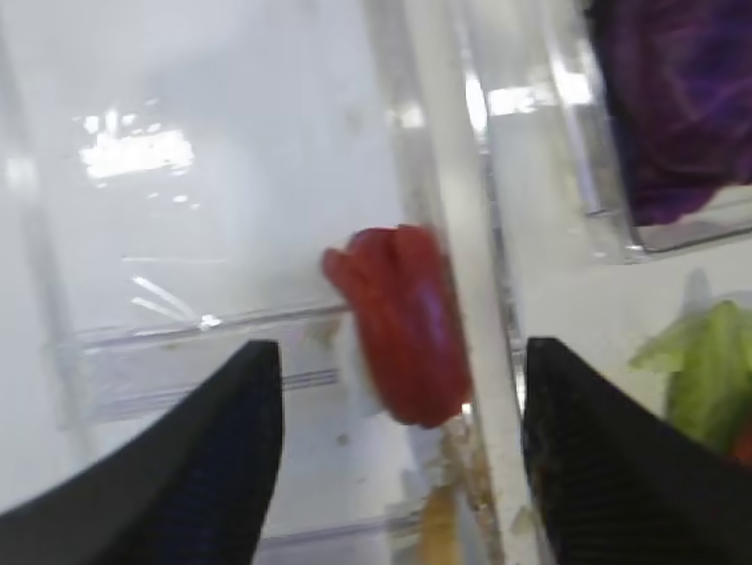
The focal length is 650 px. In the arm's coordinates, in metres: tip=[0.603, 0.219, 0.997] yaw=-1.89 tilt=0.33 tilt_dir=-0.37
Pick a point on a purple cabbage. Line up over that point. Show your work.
Purple cabbage: pixel (710, 32)
Spot straight below the gripper: (395, 299)
Gap right in the picture: about 0.123 m
Gap up in the picture: about 0.099 m
Picture right, in the arm's axes = (cos(yaw), sin(yaw)) = (cos(-1.89), sin(-1.89)) = (-0.314, -0.949)
Picture up, in the arm's axes = (-sin(yaw), cos(yaw)) = (0.949, -0.314)
Move = gap right * picture right + gap up * picture up = 0.123 * (-0.314, -0.949) + 0.099 * (0.949, -0.314) = (0.055, -0.148) m
Target = tip + move = (0.603, 0.219) + (0.055, -0.148) = (0.658, 0.071) m
Distance to move = sqrt(0.055^2 + (-0.148)^2) = 0.158 m
Lined up before moving (within 0.02 m)? 0.158 >= 0.02, so no
